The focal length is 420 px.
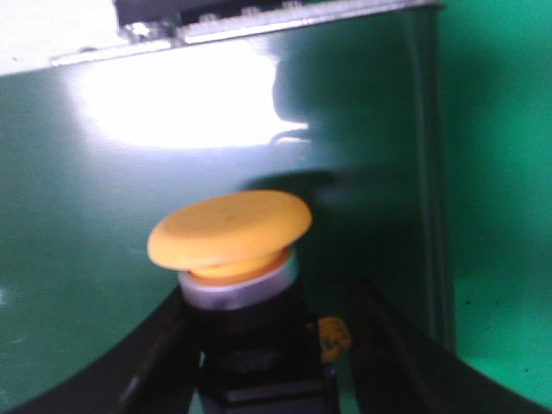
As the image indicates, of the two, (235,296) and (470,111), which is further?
(470,111)

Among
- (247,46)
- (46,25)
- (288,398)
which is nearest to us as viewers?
(288,398)

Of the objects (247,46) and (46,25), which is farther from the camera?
(46,25)

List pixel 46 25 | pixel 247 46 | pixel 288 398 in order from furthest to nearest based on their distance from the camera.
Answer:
pixel 46 25
pixel 247 46
pixel 288 398

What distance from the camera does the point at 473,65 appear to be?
17.8 cm

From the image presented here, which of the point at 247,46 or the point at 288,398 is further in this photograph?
the point at 247,46

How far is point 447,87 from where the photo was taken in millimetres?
180

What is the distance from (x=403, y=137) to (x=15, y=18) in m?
0.168

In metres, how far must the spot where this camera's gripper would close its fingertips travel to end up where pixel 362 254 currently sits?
0.038

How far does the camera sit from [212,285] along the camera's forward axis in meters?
0.092

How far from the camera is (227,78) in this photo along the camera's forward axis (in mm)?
133

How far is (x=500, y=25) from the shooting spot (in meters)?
0.175

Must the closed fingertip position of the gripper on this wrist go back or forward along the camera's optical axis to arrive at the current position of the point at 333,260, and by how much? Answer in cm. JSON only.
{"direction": "forward", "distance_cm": 2.4}

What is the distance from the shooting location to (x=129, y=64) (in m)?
0.135

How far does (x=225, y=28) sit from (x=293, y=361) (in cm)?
9.8

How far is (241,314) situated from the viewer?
91mm

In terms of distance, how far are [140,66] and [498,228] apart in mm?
161

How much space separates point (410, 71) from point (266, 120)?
0.046m

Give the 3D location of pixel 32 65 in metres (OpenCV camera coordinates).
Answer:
(-0.103, -0.055, 0.178)

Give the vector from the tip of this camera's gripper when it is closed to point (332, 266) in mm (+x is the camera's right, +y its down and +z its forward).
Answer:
(17, -9, 24)

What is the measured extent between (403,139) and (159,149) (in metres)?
0.079

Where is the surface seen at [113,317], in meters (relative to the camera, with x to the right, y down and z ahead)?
(-0.060, 0.043, 0.153)

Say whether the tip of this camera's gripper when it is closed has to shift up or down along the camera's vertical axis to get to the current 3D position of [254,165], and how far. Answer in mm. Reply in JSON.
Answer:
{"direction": "up", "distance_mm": 43}

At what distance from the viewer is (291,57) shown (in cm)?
13.0

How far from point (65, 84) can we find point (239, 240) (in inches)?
3.56

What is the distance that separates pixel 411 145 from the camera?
5.21 inches

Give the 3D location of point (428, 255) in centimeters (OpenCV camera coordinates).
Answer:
(4.9, 1.9, 13.8)
